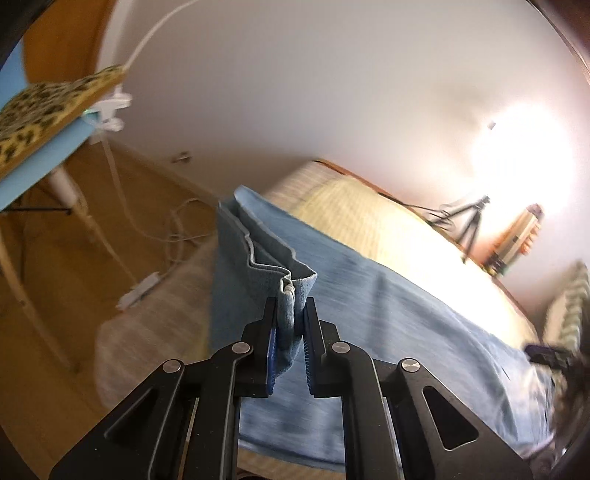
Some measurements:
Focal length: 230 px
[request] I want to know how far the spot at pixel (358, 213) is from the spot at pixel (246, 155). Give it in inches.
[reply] 17.6in
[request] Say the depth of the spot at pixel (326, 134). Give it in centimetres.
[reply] 57.3cm
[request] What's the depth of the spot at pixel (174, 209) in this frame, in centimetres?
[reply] 75.3cm
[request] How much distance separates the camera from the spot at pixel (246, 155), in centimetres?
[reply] 68.5cm
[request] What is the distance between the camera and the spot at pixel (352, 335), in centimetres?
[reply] 21.2cm
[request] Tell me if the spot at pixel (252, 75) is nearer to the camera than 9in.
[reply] no
